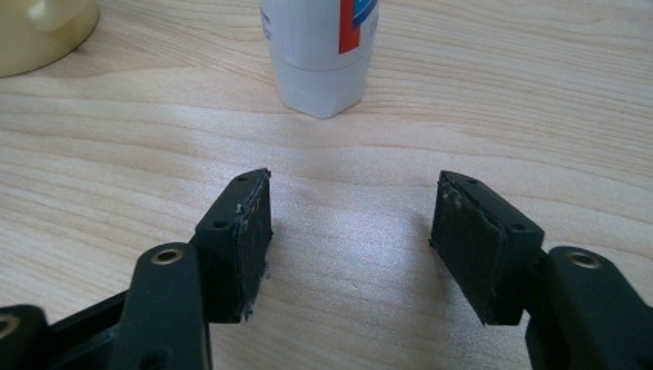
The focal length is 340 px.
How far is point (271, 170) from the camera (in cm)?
12.0
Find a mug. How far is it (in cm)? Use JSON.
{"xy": [37, 30], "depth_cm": 13.3}
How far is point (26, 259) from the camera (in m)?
0.104
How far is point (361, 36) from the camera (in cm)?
10.2
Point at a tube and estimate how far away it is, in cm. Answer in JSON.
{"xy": [324, 53], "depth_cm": 10.2}
